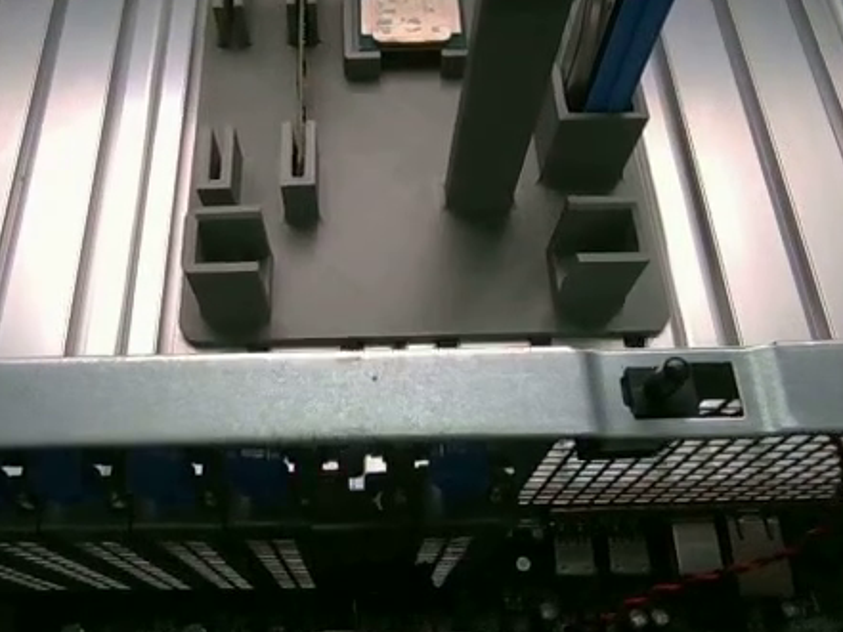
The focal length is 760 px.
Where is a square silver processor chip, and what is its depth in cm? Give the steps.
Location: (408, 16)
Edges: (360, 12), (459, 12)
Span in pixels = 459 − 360 = 99 px
Actual span ≈ 5.0 cm
Distance from the camera = focal length × actual span ÷ span in pixels = 760 × 5.0 ÷ 99 = 38.4 cm
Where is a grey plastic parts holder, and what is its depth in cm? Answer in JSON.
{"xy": [387, 243], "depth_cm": 34.0}
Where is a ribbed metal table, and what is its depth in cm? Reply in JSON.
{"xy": [62, 167], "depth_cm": 36.8}
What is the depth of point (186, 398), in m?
0.128
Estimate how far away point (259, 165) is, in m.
0.360
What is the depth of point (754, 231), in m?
0.342
